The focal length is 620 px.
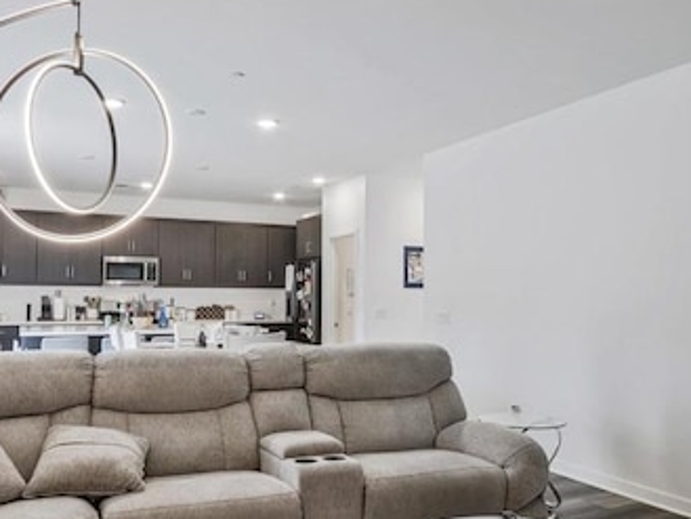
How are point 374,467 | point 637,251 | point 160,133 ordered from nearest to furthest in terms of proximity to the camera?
1. point 374,467
2. point 637,251
3. point 160,133

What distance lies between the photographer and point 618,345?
4.15 meters

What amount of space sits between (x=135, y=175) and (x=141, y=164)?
57cm

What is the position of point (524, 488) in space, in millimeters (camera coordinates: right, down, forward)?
(851, 1098, 2966)

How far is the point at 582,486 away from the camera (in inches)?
165

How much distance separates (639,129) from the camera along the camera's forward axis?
4.12 metres

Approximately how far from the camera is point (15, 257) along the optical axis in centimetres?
747

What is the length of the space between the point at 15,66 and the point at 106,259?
4.39 metres

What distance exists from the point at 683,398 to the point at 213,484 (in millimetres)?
2840

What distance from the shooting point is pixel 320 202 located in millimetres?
8888

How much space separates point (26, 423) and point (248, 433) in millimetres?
1003

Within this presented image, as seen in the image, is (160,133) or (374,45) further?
(160,133)

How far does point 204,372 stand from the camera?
3.07m

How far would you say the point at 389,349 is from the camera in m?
3.57

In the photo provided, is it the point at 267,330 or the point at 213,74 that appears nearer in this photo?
the point at 213,74

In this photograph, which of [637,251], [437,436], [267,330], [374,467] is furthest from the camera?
[267,330]

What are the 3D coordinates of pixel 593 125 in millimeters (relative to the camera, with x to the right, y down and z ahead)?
(1722, -932, 4428)

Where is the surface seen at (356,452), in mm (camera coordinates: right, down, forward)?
(51, 1011, 3216)

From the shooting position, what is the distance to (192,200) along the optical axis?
8.79m

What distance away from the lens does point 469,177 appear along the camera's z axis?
5545 mm

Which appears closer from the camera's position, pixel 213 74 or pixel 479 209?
pixel 213 74

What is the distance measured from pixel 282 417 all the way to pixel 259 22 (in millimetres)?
2016

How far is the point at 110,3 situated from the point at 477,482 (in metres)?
2.86
